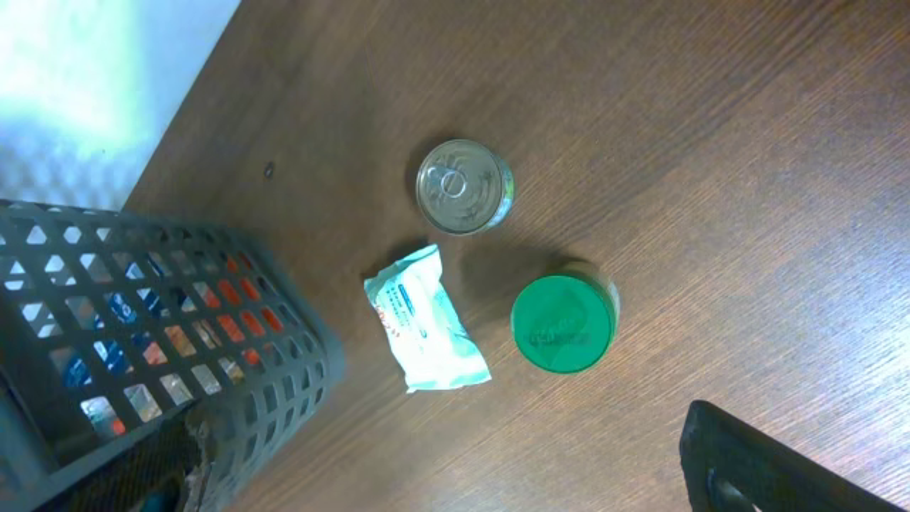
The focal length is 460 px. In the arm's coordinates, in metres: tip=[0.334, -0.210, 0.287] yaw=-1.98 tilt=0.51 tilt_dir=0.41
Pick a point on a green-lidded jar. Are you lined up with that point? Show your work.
Green-lidded jar: pixel (566, 305)
Going straight down, the gripper lands at: (580, 281)
Offset right in the image ≈ -0.008 m
Offset up in the image ≈ -0.016 m
Image right, in the arm's axes = (cos(yaw), sin(yaw)) = (cos(-1.98), sin(-1.98)) = (-0.398, -0.917)
Image up, in the arm's axes = (-sin(yaw), cos(yaw)) = (0.917, -0.398)
Move = offset right × image right + offset up × image up = -0.008 × (-0.398, -0.917) + (-0.016) × (0.917, -0.398) = (-0.011, 0.014) m
New position = tip + move = (0.334, -0.210) + (-0.011, 0.014) = (0.323, -0.196) m
Distance to move = √((-0.011)² + 0.014²) = 0.018 m
Lined up (within 0.02 m)? 0.018 < 0.02, so yes
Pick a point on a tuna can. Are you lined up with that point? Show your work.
Tuna can: pixel (465, 182)
Going straight down, the gripper lands at: (580, 281)
Offset right in the image ≈ -0.096 m
Offset up in the image ≈ 0.066 m
Image right, in the arm's axes = (cos(yaw), sin(yaw)) = (cos(-1.98), sin(-1.98)) = (-0.398, -0.917)
Image up, in the arm's axes = (-sin(yaw), cos(yaw)) = (0.917, -0.398)
Move = offset right × image right + offset up × image up = -0.096 × (-0.398, -0.917) + 0.066 × (0.917, -0.398) = (0.099, 0.062) m
New position = tip + move = (0.334, -0.210) + (0.099, 0.062) = (0.433, -0.148) m
Distance to move = √(0.099² + 0.062²) = 0.117 m
Lined up (within 0.02 m)? 0.117 ≥ 0.02, so no
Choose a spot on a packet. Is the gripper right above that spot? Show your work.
Packet: pixel (434, 349)
Going straight down, the gripper lands at: (580, 281)
Offset right in the image ≈ -0.121 m
Offset up in the image ≈ -0.070 m
Image right, in the arm's axes = (cos(yaw), sin(yaw)) = (cos(-1.98), sin(-1.98)) = (-0.398, -0.917)
Image up, in the arm's axes = (-sin(yaw), cos(yaw)) = (0.917, -0.398)
Move = offset right × image right + offset up × image up = -0.121 × (-0.398, -0.917) + (-0.070) × (0.917, -0.398) = (-0.016, 0.139) m
New position = tip + move = (0.334, -0.210) + (-0.016, 0.139) = (0.318, -0.071) m
Distance to move = √((-0.016)² + 0.139²) = 0.140 m
Lined up (within 0.02 m)? 0.140 ≥ 0.02, so no
